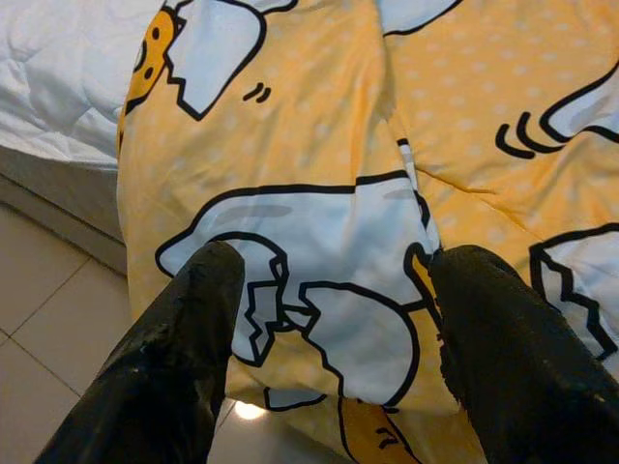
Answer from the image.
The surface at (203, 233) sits 32 cm from the camera.
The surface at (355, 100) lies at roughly 30 cm from the camera.
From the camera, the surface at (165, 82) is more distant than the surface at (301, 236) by 5 cm.
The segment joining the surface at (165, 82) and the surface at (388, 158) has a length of 20 cm.
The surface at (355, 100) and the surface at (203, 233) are 16 cm apart.
